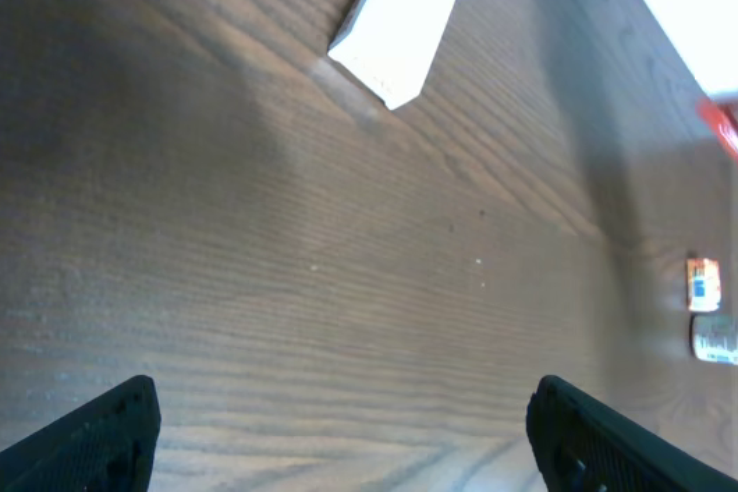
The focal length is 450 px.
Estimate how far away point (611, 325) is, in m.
0.48
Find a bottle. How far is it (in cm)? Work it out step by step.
Pixel: (730, 340)
Opposite edges: (732, 364), (735, 320)
Size in pixels = sqrt((735 - 732)**2 + (364 - 320)**2) = 44 px
Physical size ~ 5.9 cm
Distance = focal length * physical size / size in pixels = 450 * 5.9 / 44 = 60.3 cm
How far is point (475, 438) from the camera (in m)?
0.32
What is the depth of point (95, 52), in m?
0.17
